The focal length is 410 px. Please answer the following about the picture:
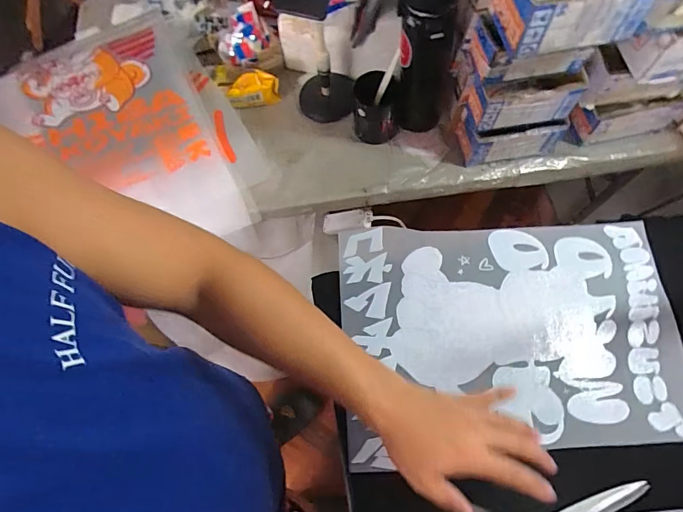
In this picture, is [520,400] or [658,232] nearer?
[520,400]

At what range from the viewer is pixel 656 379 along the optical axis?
0.469m

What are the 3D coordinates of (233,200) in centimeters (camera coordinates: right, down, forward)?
(-18.1, -9.2, 68.9)

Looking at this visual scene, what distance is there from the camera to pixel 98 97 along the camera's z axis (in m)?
0.711

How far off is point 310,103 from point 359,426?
59.6 cm

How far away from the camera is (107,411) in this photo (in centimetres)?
23.7

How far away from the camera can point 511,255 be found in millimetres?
531

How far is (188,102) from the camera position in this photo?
707 mm

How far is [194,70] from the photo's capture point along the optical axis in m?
0.785

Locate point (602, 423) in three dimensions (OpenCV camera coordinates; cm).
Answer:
(28.8, 18.5, 45.6)

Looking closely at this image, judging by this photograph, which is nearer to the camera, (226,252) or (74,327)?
(74,327)

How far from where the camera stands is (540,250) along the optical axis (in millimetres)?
530

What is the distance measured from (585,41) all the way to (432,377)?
0.447m

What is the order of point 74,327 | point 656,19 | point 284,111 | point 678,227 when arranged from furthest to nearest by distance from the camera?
point 284,111 > point 678,227 > point 656,19 > point 74,327

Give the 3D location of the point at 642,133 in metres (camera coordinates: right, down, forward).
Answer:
(0.542, -0.220, 0.743)

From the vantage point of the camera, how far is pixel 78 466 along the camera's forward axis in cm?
21.4

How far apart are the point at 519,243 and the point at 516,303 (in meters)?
0.081

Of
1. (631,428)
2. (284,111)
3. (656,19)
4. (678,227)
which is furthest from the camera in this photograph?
(284,111)

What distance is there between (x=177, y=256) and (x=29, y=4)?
218.1 cm

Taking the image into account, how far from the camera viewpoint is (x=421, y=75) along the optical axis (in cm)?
69.8

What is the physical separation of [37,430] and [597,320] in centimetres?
54.6

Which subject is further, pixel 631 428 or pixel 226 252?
pixel 631 428

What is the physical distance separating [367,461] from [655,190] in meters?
0.993
